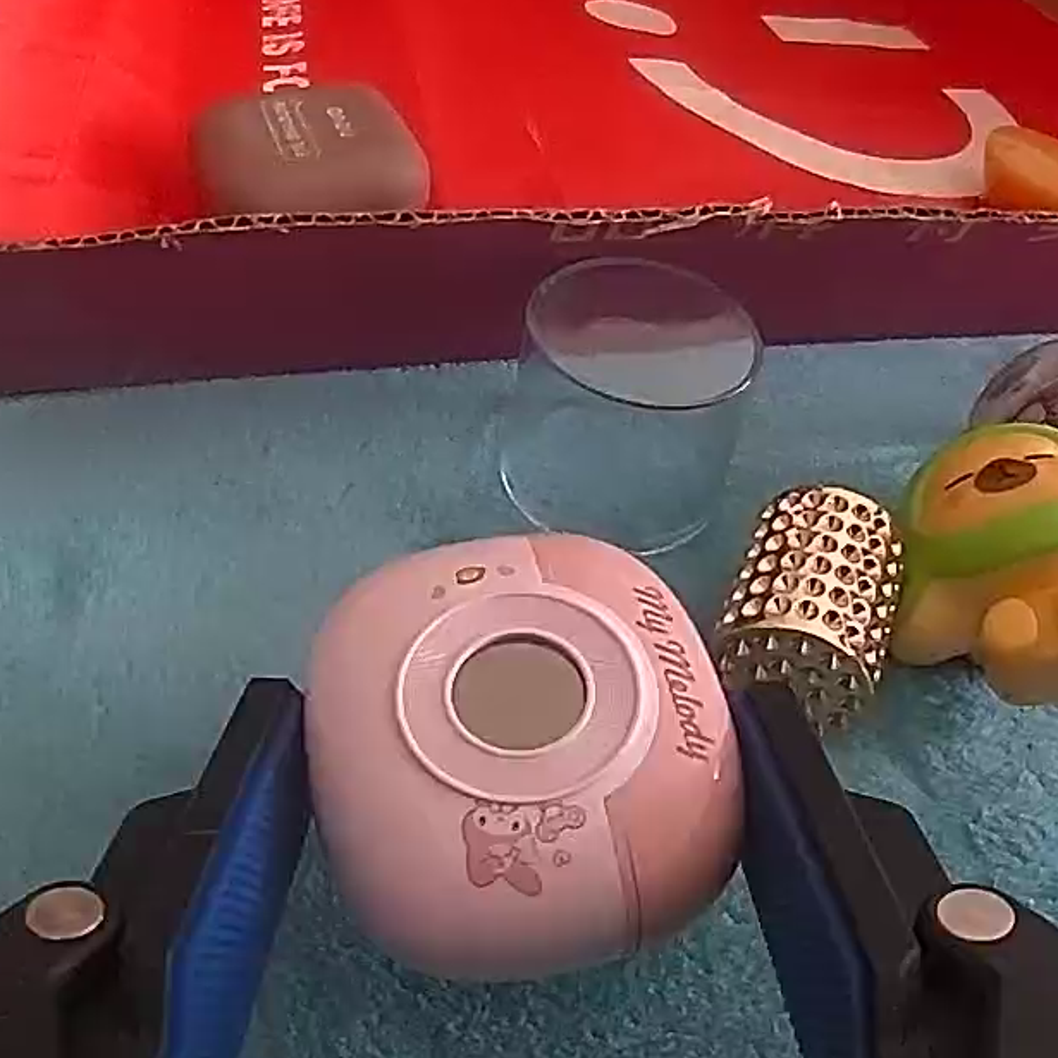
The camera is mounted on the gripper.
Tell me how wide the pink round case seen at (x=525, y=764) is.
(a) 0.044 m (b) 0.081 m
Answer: a
